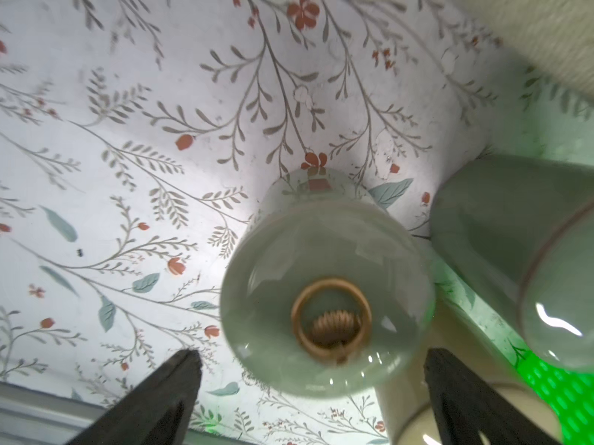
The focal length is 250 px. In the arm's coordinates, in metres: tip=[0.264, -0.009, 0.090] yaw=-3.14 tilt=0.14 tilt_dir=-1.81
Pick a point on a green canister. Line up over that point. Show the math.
Green canister: at (568, 242)
Where the gripper would land: (317, 256)
Offset right in the image ≈ 0.084 m
Offset up in the image ≈ 0.045 m
Image right, in the arm's axes = (cos(yaw), sin(yaw)) = (cos(-3.14), sin(-3.14)) = (-1.000, -0.002)
Image up, in the arm's axes = (-sin(yaw), cos(yaw)) = (0.002, -1.000)
Move = offset right × image right + offset up × image up = 0.084 × (-1.000, -0.002) + 0.045 × (0.002, -1.000) = (-0.084, -0.045) m
Goal = tip + move = (0.264, -0.009) + (-0.084, -0.045) = (0.180, -0.054) m
Distance to move = √((-0.084)² + (-0.045)²) = 0.095 m
Lined up before the move (within 0.02 m)? 0.095 ≥ 0.02, so no
